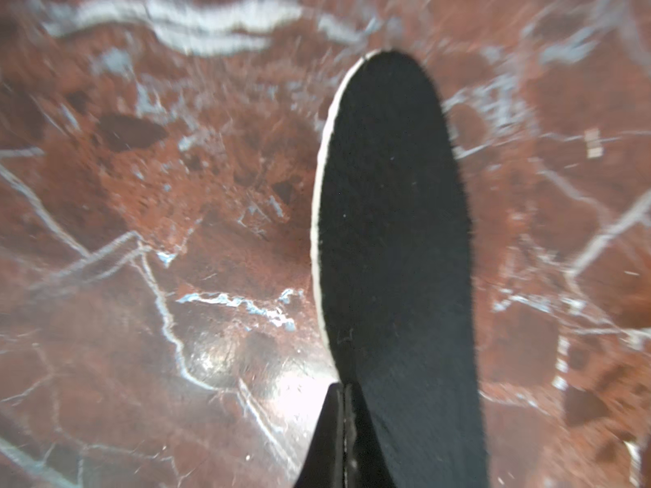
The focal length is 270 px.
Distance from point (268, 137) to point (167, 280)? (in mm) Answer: 77 mm
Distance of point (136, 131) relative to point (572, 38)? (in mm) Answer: 187 mm
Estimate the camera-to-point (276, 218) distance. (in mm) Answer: 125 mm
